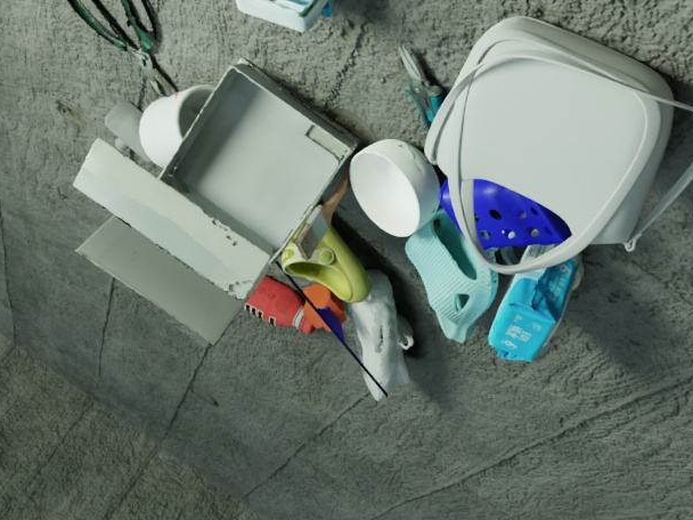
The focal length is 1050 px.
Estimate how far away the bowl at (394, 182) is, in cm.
111.2
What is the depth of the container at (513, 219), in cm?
99.5
